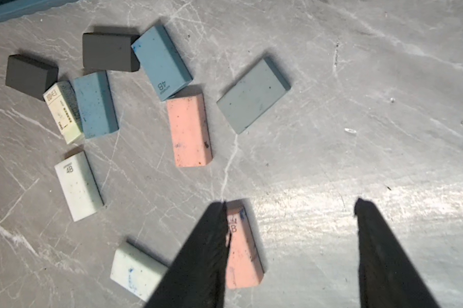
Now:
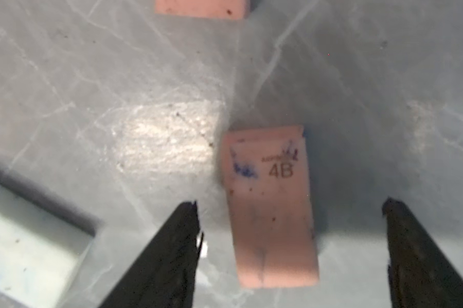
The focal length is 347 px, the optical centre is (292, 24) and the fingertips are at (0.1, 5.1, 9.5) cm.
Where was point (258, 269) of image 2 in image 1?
[232, 278]
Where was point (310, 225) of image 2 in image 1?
[249, 254]
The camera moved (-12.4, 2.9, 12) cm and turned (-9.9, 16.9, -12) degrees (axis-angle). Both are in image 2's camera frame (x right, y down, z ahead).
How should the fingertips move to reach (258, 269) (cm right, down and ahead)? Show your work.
In image 1: (232, 278)
Lens distortion: small
Corrected for the turn = (232, 278) rotated by (9.9, -16.9, 12) degrees = (82, 191)
Parallax in x = 82 - 258 = -176 px
Pixels from centre = 82 - 292 = -210 px
Depth = (focal length * move right - pixels from centre * move ahead) / parallax = (347 * (-12.4) - (-210) * 12) / (-176) = (-4302.8 - (-2520)) / (-176) = -1782.8 / (-176) = 10.1 cm
Right of the camera: about -1.0 cm
Down from the camera: about 6.7 cm
Offset = (right, down, depth) - fingertips = (-1.0, 6.7, 10.1) - (0.1, 5.1, 9.5) = (-1.1, 1.6, 0.6) cm
Would closing now pinch that exact spot? maybe
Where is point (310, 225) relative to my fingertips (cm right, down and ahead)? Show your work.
In image 1: (249, 254)
Lens distortion: small
Corrected for the turn = (249, 254) rotated by (9.9, -16.9, 12) degrees = (105, 170)
Parallax in x = 105 - 310 = -205 px
Pixels from centre = 105 - 292 = -187 px
Depth = (focal length * move right - pixels from centre * move ahead) / parallax = (347 * (-12.4) - (-187) * 12) / (-205) = (-4302.8 - (-2244)) / (-205) = -2058.8 / (-205) = 10.0 cm
Right of the camera: about 0.5 cm
Down from the camera: about 5.4 cm
Offset = (right, down, depth) - fingertips = (0.5, 5.4, 10.0) - (0.1, 5.1, 9.5) = (0.4, 0.3, 0.5) cm
Would closing now pinch that exact spot? yes
